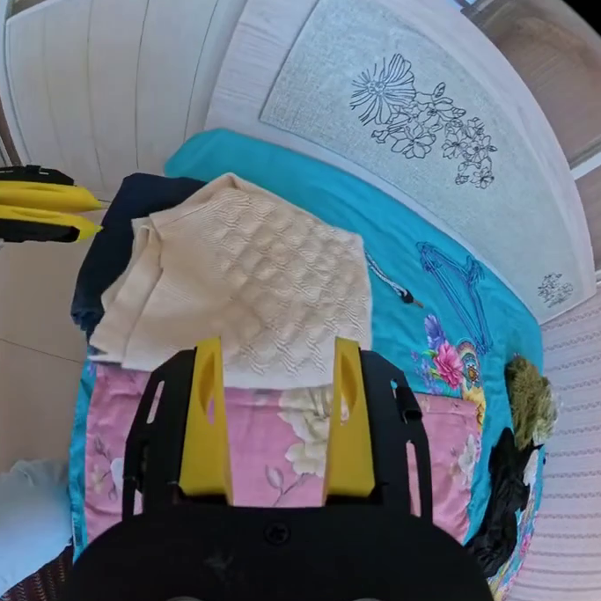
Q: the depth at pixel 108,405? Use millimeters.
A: 306 mm
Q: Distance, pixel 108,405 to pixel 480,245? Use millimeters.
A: 1311 mm
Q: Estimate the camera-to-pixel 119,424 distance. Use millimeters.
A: 298 mm
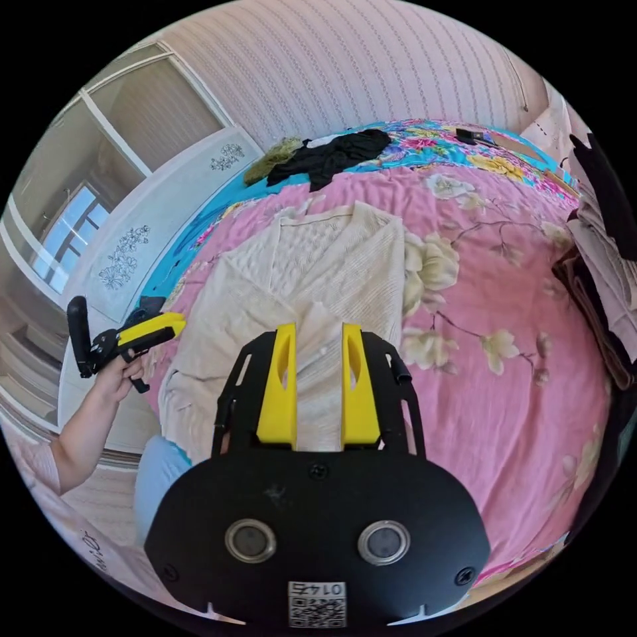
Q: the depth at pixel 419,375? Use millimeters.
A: 227 mm
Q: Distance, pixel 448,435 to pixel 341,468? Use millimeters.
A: 225 mm
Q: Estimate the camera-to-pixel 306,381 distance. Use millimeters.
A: 276 mm
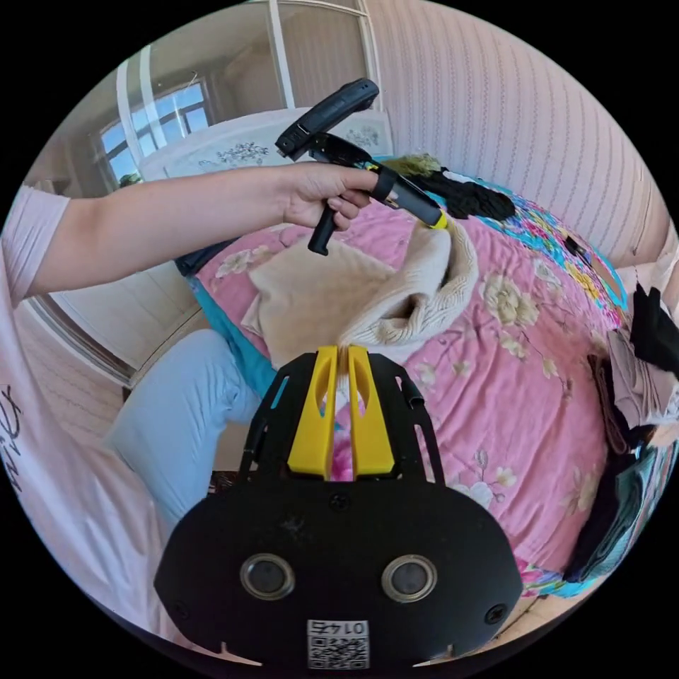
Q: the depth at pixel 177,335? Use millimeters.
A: 1434 mm
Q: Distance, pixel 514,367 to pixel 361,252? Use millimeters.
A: 459 mm
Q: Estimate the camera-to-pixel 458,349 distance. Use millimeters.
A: 373 mm
